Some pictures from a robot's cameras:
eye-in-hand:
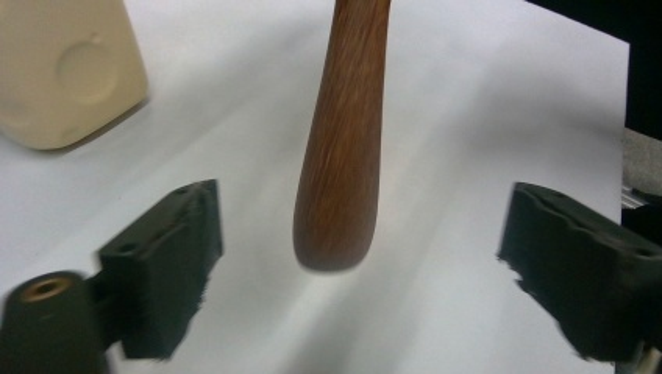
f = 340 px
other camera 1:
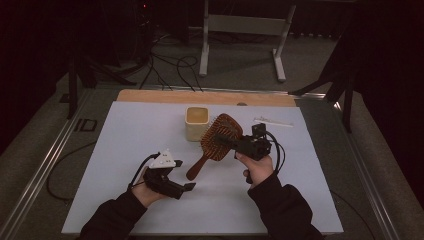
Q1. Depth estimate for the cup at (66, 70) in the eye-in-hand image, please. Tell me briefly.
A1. Its depth is about 6.5 in.

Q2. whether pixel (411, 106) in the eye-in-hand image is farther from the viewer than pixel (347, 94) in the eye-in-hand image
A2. Yep.

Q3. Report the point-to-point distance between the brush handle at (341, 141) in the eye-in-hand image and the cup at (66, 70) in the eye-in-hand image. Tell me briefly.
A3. It comes to 6.3 in.

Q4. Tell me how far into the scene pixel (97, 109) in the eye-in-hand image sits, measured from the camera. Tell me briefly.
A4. The camera is 7.6 in from pixel (97, 109) in the eye-in-hand image.

